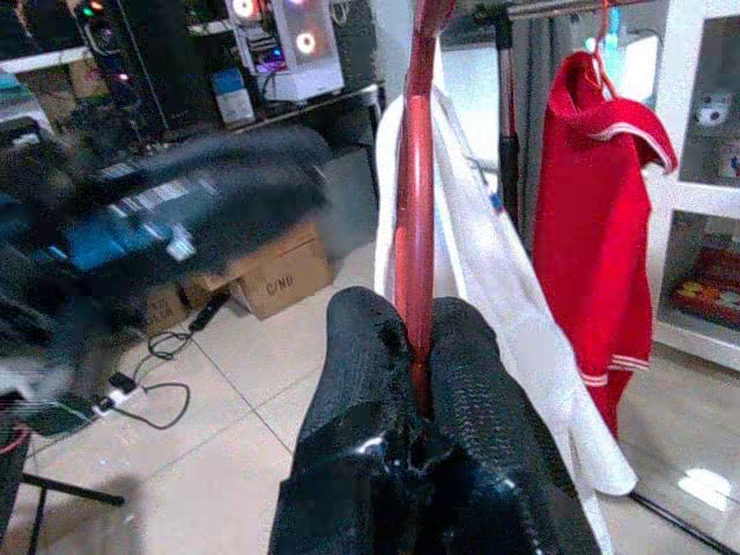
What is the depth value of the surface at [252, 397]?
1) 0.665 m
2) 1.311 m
2) 1.311 m
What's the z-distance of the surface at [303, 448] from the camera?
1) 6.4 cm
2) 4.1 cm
1) 6.4 cm
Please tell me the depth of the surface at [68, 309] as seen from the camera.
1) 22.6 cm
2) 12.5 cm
2) 12.5 cm
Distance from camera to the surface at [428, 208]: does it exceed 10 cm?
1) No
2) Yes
1) No
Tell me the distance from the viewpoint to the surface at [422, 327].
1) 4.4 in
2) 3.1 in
2) 3.1 in
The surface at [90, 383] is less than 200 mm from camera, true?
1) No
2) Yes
2) Yes
